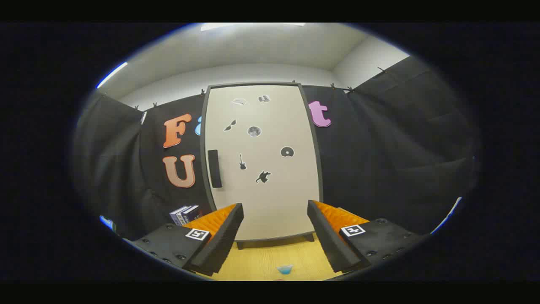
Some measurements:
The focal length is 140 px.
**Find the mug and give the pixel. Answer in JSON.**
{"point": null}

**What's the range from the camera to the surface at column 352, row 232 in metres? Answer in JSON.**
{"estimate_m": 0.073}

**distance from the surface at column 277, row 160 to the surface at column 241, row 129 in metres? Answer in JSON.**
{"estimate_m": 0.167}

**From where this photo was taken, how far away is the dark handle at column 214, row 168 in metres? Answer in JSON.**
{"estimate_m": 0.389}

